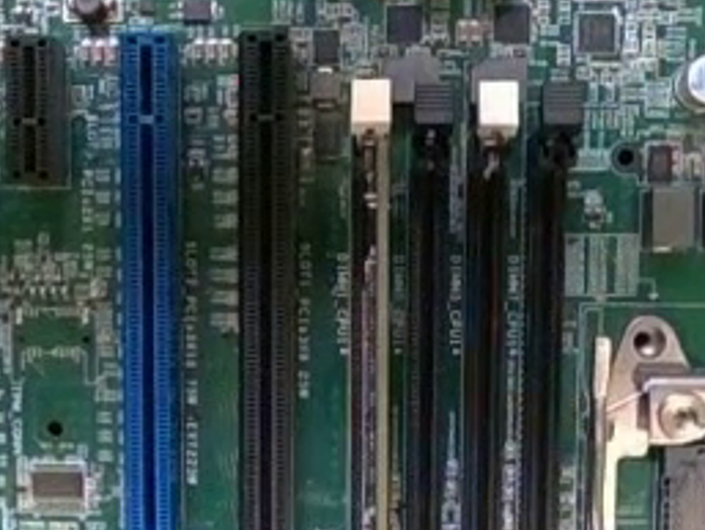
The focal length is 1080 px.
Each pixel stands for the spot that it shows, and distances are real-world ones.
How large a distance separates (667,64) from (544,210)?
3.3cm

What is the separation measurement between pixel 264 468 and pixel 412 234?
4.9 cm

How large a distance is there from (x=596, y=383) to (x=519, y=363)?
0.056 feet

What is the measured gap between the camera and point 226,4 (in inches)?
7.69

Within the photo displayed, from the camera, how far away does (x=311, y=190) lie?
0.638 ft

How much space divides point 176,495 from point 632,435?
0.08 meters

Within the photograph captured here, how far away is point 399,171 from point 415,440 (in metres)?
0.05

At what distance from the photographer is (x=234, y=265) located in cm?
19.4

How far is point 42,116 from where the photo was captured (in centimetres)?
18.8

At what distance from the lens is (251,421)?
0.629 ft

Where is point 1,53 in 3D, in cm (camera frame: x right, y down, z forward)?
(-6.3, -3.8, 19.5)

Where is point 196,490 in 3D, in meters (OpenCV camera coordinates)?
(-0.029, 0.041, 0.195)

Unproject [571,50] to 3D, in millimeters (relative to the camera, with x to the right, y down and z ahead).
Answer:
(38, -37, 195)

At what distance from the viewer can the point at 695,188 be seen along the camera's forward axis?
192 millimetres

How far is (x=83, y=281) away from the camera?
0.640 feet

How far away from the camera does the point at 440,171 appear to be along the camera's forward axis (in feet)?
0.62

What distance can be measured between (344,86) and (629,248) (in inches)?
2.28

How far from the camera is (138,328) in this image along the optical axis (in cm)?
18.9
